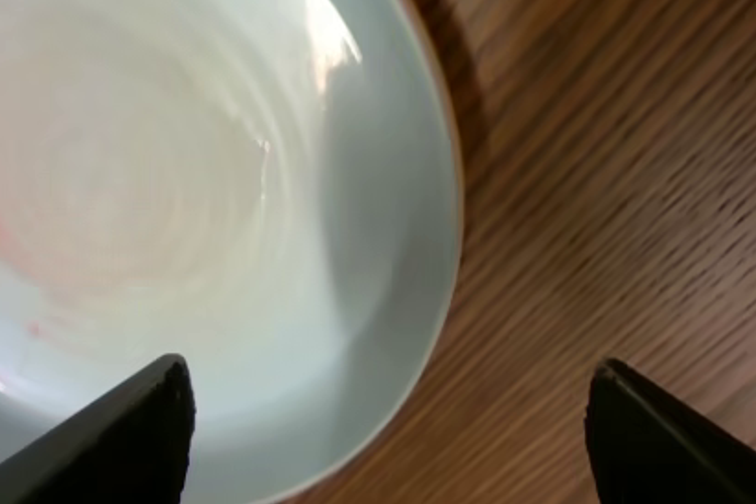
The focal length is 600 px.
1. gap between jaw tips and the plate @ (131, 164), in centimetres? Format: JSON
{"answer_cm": 9.6}
